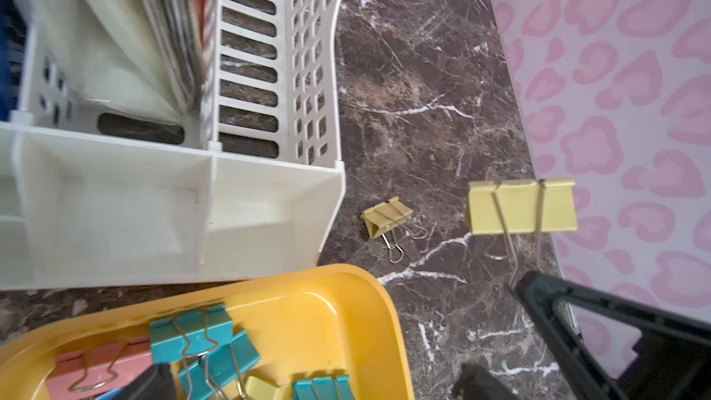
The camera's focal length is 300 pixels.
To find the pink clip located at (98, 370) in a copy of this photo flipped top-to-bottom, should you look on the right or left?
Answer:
Left.
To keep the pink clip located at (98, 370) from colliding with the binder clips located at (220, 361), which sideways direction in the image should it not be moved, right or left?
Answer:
Right.
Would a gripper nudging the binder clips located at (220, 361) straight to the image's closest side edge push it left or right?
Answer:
Left.
